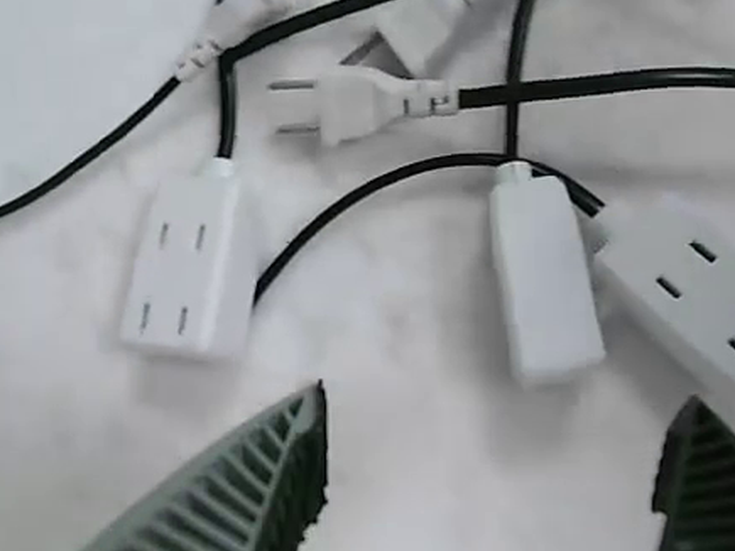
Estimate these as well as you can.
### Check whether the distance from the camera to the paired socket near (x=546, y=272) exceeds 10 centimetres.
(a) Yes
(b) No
a

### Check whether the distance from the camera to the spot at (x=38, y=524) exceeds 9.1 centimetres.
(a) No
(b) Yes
b

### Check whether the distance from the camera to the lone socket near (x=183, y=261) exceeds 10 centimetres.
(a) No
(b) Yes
b

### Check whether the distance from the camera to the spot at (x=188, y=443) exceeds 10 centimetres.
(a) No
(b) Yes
b

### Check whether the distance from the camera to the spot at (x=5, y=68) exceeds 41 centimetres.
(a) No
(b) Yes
a

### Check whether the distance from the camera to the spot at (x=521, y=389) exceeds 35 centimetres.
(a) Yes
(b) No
b

